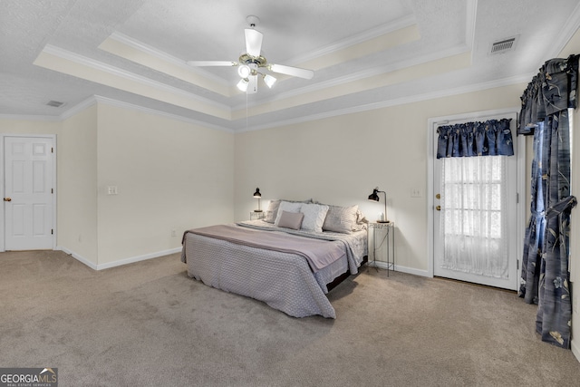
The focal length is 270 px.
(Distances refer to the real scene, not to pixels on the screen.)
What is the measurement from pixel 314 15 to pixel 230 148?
3.41 meters

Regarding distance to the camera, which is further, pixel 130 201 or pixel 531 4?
pixel 130 201

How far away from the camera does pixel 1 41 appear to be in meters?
2.32

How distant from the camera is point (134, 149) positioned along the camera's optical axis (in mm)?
4074

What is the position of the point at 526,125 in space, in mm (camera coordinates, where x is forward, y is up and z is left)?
(2580, 648, -2251)

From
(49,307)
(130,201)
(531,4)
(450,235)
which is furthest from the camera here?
(130,201)

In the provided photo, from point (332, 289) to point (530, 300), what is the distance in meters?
1.94

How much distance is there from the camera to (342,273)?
299cm

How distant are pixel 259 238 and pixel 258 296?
631 millimetres

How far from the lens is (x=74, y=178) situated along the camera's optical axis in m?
4.31

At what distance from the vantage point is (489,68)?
278cm

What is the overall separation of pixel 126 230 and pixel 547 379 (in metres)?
4.69

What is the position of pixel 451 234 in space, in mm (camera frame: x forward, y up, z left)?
(3355, -506, -2006)

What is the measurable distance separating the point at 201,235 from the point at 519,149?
3.75 metres

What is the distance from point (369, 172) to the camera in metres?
3.93

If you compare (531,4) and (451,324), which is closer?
(531,4)

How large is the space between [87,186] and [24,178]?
6.38 ft

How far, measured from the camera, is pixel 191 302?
2768 mm

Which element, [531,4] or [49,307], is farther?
[49,307]

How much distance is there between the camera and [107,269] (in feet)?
12.3

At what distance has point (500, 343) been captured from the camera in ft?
6.79

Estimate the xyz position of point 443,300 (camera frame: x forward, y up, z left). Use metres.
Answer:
(2.81, -1.11, -1.59)

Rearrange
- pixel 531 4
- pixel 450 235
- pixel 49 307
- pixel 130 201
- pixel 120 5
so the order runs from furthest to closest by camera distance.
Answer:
pixel 130 201 → pixel 450 235 → pixel 49 307 → pixel 120 5 → pixel 531 4
